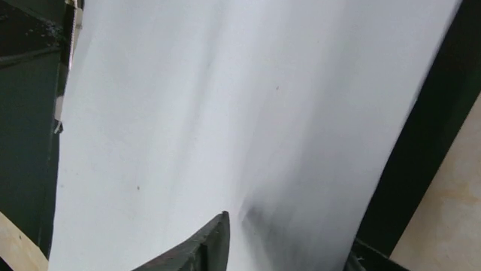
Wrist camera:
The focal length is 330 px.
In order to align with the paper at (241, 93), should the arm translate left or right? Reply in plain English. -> Confirmed: left.
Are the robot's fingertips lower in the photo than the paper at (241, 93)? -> Yes.
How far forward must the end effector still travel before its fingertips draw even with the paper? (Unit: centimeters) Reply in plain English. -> Something like 5.2 cm.
